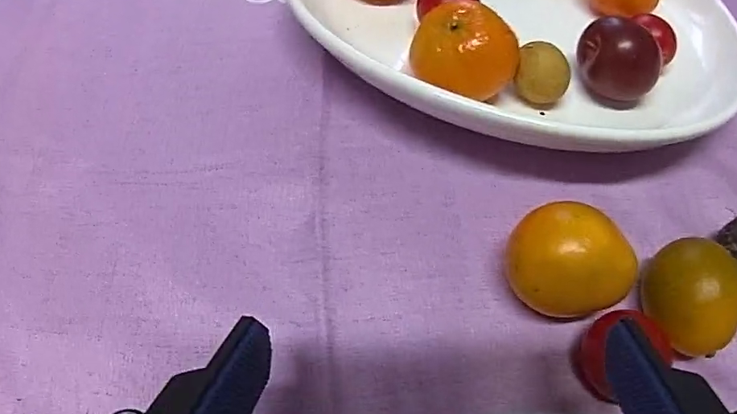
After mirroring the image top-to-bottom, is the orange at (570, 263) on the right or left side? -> right
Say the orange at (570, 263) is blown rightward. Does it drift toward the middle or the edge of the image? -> the edge
